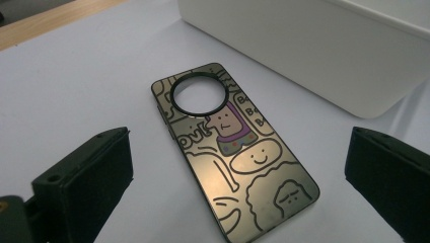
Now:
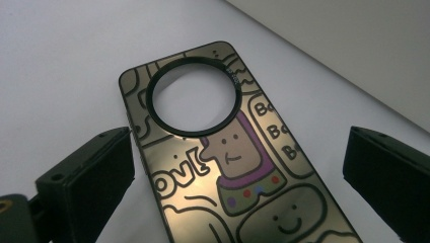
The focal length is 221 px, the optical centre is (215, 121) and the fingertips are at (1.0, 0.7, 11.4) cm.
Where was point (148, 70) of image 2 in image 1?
[169, 81]
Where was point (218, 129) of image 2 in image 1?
[215, 111]
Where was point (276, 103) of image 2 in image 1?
[251, 98]
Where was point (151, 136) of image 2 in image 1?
[175, 117]
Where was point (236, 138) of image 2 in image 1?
[227, 115]
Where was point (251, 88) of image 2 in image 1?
[234, 88]
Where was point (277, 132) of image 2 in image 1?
[251, 111]
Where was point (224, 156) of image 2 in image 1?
[220, 125]
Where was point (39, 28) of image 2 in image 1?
[92, 60]
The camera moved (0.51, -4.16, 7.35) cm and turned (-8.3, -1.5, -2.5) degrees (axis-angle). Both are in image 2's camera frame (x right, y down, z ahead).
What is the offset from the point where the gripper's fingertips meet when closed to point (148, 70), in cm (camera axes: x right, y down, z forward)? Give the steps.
In image 1: (169, 81)
Lens distortion: small
Corrected for the turn = (169, 81) rotated by (8.3, 1.5, 2.5) degrees = (176, 45)
Parallax in x = 176 - 148 = 28 px
Pixels from centre = 176 - 215 = -39 px
Depth = (focal length * move right - pixels from centre * move ahead) / parallax = (221 * 0.51 - (-39) * 7.35) / 28 = (112.71 - (-286.65)) / 28 = 399.36 / 28 = 14.3 cm
Right of the camera = (x - centre x) * depth / focal length = (148 - 215) * 14.3 / 221 = -4.3 cm
Down from the camera = (y - centre y) * depth / focal length = (70 - 121) * 14.3 / 221 = -3.3 cm
Offset = (right, down, depth) - fingertips = (-4.3, -3.3, 14.3) - (1.0, 0.7, 11.4) = (-5.3, -4.0, 2.9) cm
Between the fingers? no
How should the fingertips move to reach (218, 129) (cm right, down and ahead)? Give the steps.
In image 1: (215, 111)
Lens distortion: small
Corrected for the turn = (215, 111) rotated by (8.3, 1.5, 2.5) degrees = (222, 79)
Parallax in y = 79 - 129 = -50 px
Pixels from centre = 79 - 121 = -42 px
Depth = (focal length * move down - pixels from centre * move ahead) / parallax = (221 * (-4.16) - (-42) * 7.35) / (-50) = (-919.36 - (-308.7)) / (-50) = -610.66 / (-50) = 12.2 cm
Right of the camera = (x - centre x) * depth / focal length = (218 - 215) * 12.2 / 221 = 0.2 cm
Down from the camera = (y - centre y) * depth / focal length = (129 - 121) * 12.2 / 221 = 0.4 cm
Offset = (right, down, depth) - fingertips = (0.2, 0.4, 12.2) - (1.0, 0.7, 11.4) = (-0.8, -0.3, 0.8) cm
Between the fingers? maybe
